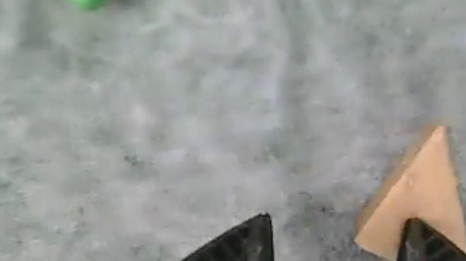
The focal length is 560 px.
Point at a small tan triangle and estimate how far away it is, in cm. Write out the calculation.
Location: (420, 189)
Edge pixels: (368, 203), (457, 188)
Apparent size = sqrt((457 - 368)**2 + (203 - 188)**2) = 90 px
Actual size ~ 1.9 cm
Depth = focal length * actual size / apparent size = 560 * 1.9 / 90 = 11.8 cm
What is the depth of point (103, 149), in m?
0.123
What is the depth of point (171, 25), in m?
0.109
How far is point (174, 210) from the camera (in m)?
0.130
